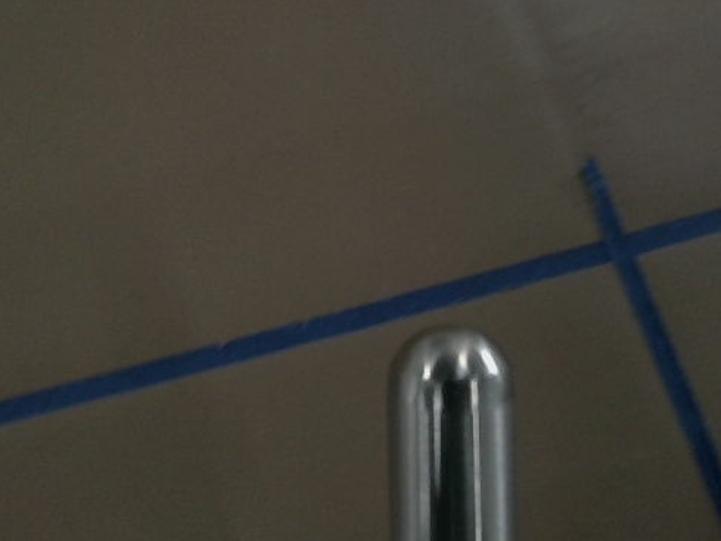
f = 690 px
Work out how far pixel <260, 386> is from the camera's viewpoint. I need it in mm. Tell me briefly.

289 mm, roughly.

Estimate how far from the lens pixel <310, 473> is. I need it in mm. Tell me briefly.

Roughly 279 mm.

Guess how far pixel <513, 345> is from the lens. I need it in mm. Tell me briefly.

Close to 292 mm.

